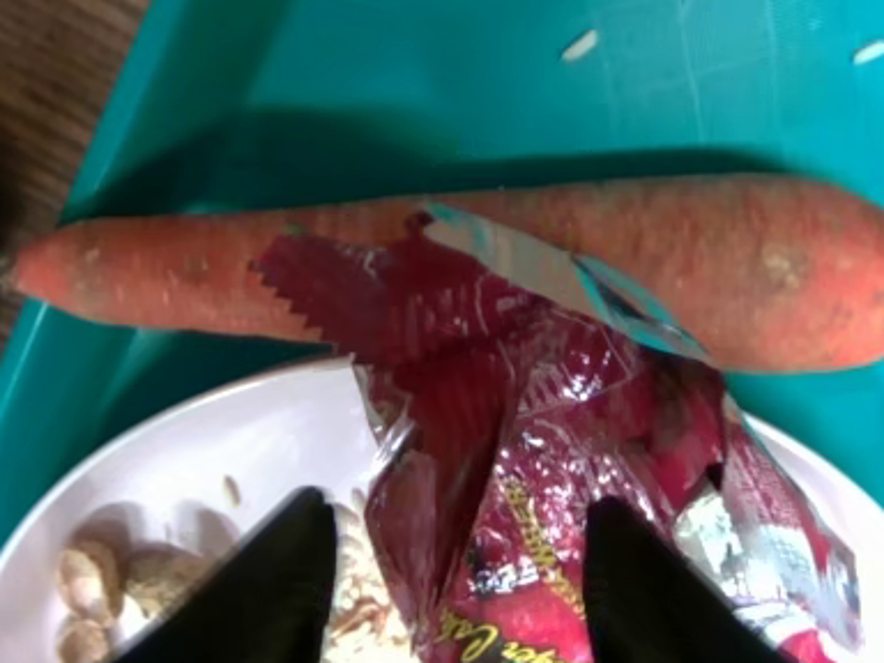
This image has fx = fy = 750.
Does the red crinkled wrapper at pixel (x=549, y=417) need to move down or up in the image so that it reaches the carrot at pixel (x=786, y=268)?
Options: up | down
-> up
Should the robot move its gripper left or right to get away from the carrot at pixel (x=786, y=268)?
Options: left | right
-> left
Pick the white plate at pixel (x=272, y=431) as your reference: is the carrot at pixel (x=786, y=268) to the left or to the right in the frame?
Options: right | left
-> right
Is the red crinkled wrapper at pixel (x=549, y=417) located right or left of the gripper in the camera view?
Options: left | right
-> right
